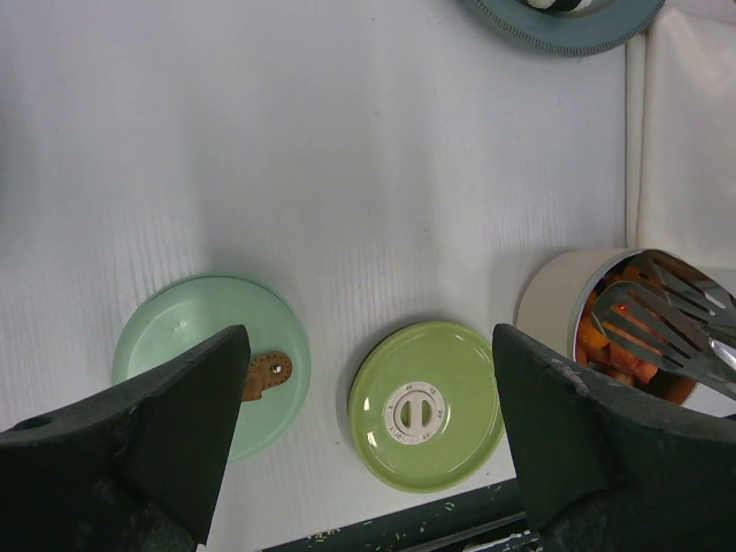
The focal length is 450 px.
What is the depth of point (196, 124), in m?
0.25
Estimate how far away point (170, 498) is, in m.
0.09
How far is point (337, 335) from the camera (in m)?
0.29
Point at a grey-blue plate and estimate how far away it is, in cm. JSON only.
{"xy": [589, 31], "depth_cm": 30.7}
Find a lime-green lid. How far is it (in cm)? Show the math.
Position in the image: (426, 411)
Endpoints: (411, 327), (437, 490)
Apparent size = √((437 - 411)² + (490 - 327)²) = 165 px
True size ≈ 11.2 cm
Distance from the camera = focal length × true size / apparent size = 450 × 11.2 / 165 = 30.5 cm
